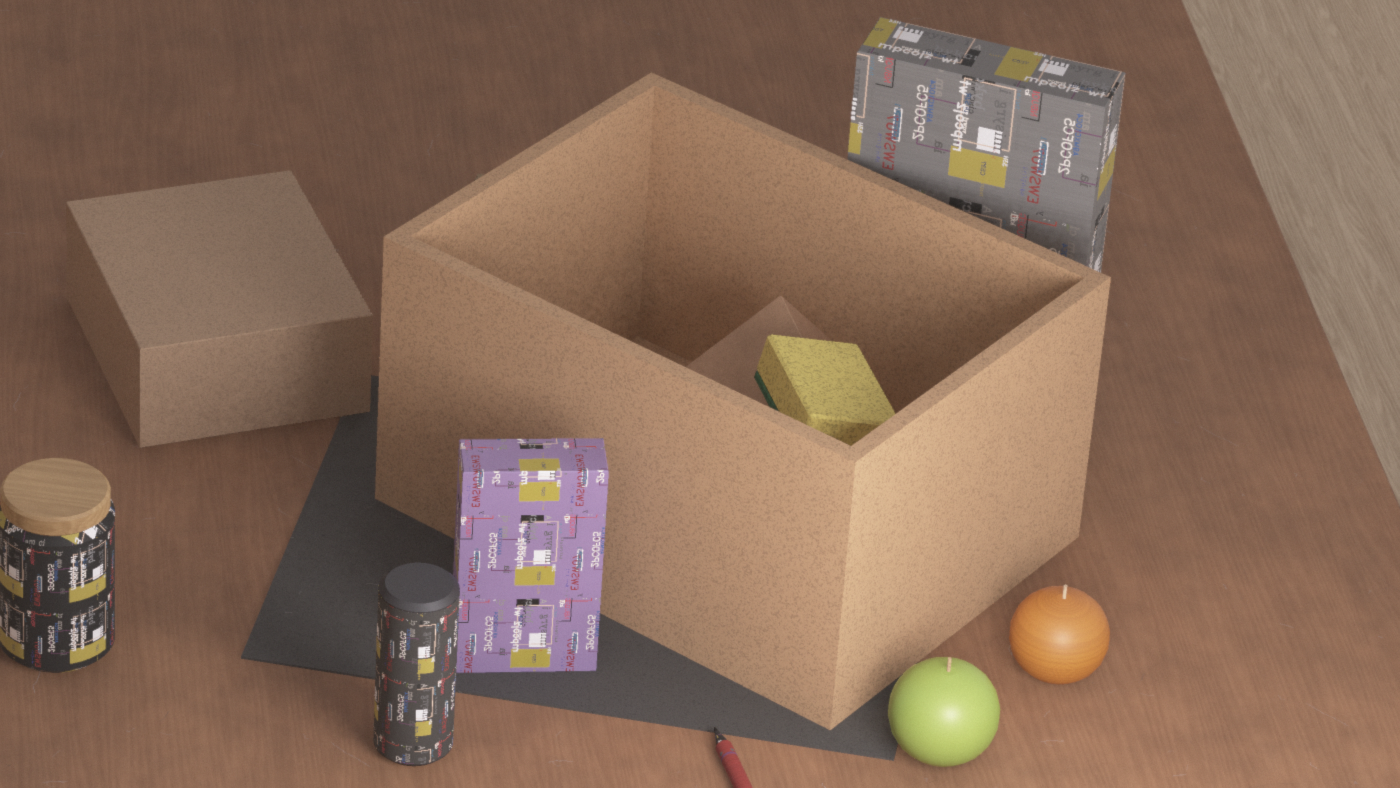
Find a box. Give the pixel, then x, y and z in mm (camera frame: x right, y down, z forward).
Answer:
[529, 553], at (-114, 107, 3573)

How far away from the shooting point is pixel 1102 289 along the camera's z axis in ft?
12.05

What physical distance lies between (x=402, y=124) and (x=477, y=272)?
59.8 centimetres

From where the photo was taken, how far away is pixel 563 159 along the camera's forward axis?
3790 mm

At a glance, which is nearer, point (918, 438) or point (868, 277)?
point (918, 438)

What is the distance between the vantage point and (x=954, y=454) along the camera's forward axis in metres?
3.59

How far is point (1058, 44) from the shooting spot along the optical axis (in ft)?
14.37

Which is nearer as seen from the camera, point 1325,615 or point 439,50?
point 1325,615

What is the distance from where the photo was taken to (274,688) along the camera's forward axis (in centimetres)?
360.0

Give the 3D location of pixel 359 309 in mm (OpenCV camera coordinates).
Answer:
(-244, -61, 3832)

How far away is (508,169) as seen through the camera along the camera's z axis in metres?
3.75

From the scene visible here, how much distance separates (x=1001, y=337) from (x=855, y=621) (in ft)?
0.94

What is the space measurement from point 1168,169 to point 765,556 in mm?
792

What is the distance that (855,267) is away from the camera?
149.82 inches

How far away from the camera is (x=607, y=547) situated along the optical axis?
3657 millimetres

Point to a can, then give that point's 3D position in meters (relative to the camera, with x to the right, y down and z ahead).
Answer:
(416,664), at (-0.185, 0.176, 3.487)

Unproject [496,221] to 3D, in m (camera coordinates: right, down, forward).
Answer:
(-0.143, -0.121, 3.749)

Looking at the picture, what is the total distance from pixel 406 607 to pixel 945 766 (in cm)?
38.2

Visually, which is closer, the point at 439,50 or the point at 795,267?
the point at 795,267
